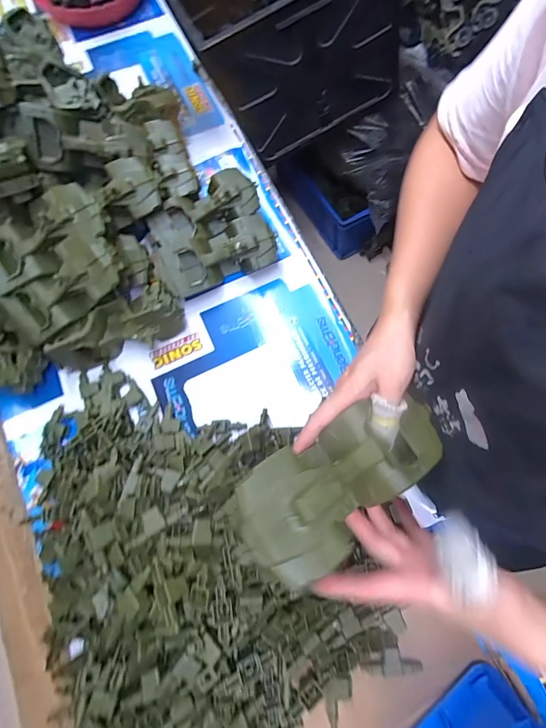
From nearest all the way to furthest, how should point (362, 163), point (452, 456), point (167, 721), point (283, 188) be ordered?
point (452, 456) < point (167, 721) < point (362, 163) < point (283, 188)

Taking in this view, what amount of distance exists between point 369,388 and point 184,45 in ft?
2.853

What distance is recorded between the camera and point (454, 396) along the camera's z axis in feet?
0.825

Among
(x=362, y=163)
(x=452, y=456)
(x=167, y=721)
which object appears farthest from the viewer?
(x=362, y=163)

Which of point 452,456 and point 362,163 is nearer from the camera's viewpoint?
point 452,456

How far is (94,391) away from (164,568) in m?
0.268

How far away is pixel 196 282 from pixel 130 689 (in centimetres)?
48.6

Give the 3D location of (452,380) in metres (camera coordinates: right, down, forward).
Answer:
(0.134, 0.011, 0.244)

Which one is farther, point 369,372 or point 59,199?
point 59,199

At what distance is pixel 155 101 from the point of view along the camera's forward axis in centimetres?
63.2

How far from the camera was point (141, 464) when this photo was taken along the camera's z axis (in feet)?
1.559

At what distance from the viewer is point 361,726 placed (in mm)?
414

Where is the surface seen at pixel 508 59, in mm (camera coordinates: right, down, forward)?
(161, -207, 206)

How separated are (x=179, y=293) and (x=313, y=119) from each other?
66.3 centimetres

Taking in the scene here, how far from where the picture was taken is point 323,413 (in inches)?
11.58

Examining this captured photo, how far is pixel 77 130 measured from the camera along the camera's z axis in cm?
55.3

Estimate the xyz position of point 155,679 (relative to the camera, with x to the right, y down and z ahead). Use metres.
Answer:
(-0.110, 0.314, 0.406)

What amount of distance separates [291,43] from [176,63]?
240 millimetres

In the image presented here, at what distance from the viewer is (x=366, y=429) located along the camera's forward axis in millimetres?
280

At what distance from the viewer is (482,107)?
0.794ft

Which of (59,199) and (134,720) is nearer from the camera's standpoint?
(134,720)

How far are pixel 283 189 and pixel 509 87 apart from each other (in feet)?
4.508

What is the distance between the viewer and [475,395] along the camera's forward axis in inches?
8.73
